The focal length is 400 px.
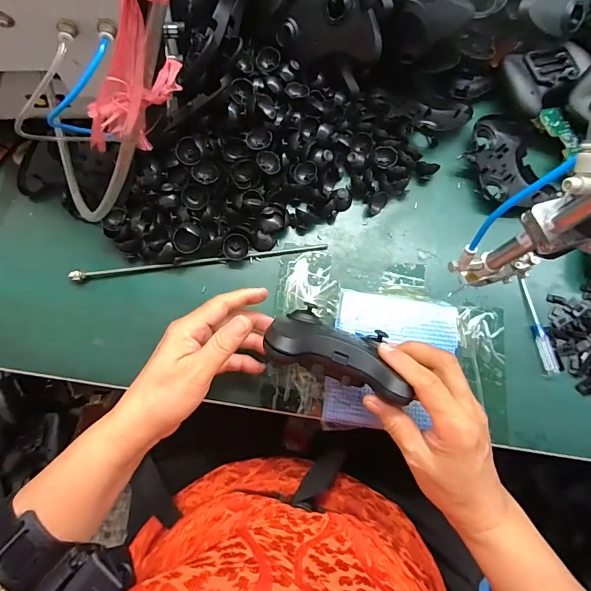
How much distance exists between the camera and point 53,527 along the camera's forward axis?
268mm

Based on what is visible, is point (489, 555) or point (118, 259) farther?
point (118, 259)

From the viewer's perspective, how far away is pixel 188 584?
21.7 cm

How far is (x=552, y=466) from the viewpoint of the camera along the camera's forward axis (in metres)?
0.819

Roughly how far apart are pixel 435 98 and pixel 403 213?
154 millimetres

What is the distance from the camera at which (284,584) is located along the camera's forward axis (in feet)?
0.762

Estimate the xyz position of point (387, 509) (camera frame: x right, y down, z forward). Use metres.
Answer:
(0.096, 0.223, 0.437)

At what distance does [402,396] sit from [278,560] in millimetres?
135

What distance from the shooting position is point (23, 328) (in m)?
0.388

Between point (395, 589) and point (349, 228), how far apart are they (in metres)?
0.317

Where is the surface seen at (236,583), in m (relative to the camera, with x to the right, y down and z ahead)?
(-0.031, 0.152, 0.221)

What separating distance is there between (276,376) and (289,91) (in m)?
0.312

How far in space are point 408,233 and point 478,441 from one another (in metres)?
0.239

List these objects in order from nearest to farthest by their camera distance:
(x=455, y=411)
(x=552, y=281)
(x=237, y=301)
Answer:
(x=455, y=411) → (x=237, y=301) → (x=552, y=281)

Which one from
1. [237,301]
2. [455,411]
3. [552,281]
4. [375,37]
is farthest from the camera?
[552,281]

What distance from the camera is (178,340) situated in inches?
11.88

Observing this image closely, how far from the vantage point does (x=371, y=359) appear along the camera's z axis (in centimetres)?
31.3

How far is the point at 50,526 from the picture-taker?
0.268 m

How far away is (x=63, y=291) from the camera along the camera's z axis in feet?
1.344

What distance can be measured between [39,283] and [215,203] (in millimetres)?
202

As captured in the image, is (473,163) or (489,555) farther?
(473,163)

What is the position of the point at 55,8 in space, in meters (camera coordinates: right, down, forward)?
(-0.180, -0.216, 0.277)

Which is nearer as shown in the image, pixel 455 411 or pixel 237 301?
pixel 455 411
